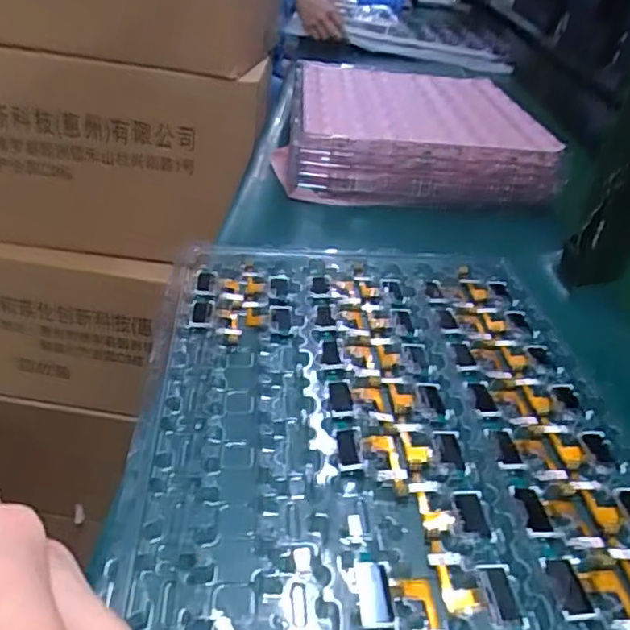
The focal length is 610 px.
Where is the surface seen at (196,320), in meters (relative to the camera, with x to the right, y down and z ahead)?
(-0.087, 0.004, 0.448)

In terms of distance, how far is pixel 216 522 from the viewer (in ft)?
1.02

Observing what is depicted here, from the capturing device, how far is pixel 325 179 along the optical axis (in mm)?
654

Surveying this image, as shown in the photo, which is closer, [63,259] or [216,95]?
[216,95]

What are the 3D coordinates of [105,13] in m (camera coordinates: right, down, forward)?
(-0.250, -0.359, 0.726)

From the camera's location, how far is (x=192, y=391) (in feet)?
1.27

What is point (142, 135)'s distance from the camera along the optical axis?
2.547 ft

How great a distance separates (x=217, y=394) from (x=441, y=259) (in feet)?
0.84

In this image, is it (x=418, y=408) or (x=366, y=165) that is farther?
(x=366, y=165)

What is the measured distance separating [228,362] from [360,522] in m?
0.15

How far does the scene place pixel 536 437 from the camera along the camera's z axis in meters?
0.38

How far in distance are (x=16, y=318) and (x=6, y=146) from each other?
9.63 inches

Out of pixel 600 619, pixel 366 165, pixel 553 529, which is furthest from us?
pixel 366 165

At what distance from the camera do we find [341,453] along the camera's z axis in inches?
13.71

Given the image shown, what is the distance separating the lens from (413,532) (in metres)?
0.32

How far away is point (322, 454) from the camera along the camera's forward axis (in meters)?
0.34

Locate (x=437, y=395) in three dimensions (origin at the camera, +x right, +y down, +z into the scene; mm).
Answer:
(80, 53, 402)

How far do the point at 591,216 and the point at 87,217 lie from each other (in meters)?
0.64

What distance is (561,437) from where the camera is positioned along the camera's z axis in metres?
0.38

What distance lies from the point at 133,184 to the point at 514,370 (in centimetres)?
58.2

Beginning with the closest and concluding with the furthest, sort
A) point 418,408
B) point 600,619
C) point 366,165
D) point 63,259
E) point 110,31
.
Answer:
1. point 600,619
2. point 418,408
3. point 366,165
4. point 110,31
5. point 63,259

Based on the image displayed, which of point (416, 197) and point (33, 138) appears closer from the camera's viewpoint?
point (416, 197)

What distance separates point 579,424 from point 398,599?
0.18m
